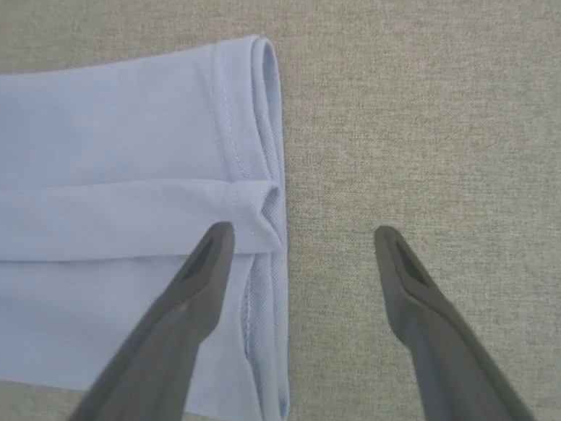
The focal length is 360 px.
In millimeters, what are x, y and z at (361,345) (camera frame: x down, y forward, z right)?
(55, 145, 33)

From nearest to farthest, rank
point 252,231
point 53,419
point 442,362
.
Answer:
point 442,362 → point 252,231 → point 53,419

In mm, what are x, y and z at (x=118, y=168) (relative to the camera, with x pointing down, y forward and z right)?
(-18, 150, -68)

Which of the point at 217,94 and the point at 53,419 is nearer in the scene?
the point at 217,94

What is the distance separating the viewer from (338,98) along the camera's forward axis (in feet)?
0.50

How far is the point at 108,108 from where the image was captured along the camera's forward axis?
151mm

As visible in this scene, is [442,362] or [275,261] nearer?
[442,362]

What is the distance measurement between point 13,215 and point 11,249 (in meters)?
0.01

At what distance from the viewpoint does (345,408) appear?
147 millimetres

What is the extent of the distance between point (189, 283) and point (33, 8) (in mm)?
181

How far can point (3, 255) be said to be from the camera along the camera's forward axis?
0.15 m

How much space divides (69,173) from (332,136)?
4.52 inches

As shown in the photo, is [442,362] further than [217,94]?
No

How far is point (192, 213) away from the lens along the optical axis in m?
0.14

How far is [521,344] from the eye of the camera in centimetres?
14.0

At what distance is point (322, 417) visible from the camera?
0.15 m

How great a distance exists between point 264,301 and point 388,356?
0.06 m

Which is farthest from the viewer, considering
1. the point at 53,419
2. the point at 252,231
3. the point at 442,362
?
the point at 53,419

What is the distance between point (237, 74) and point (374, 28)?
6.6cm

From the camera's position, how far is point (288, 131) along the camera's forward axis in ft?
0.50

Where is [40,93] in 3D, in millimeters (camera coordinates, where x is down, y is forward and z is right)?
(-51, 155, -105)

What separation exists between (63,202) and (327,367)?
0.420ft

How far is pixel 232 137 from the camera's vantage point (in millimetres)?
136
